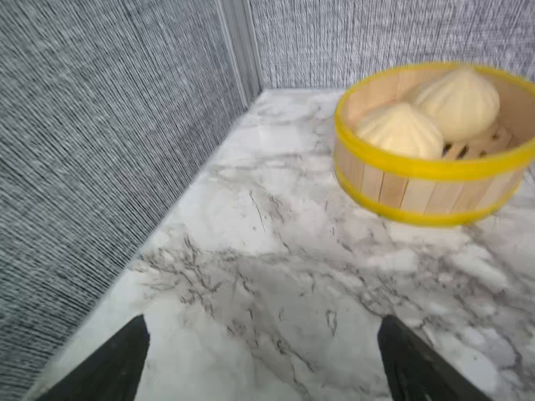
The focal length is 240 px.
> How far vertically does the round yellow-rimmed basket near x=424, y=195 sit from the gripper's forward line, in the gripper's own frame? I need it in inches.
up: 0.3 inches
> How far does the round yellow-rimmed basket near x=424, y=195 sit to either side of the jaws? I need it in inches.
right: 5.0 inches
> Along the approach vector, what's the offset from the TCP to the round yellow-rimmed basket near x=424, y=195? I need it in inches.
~3.8 inches
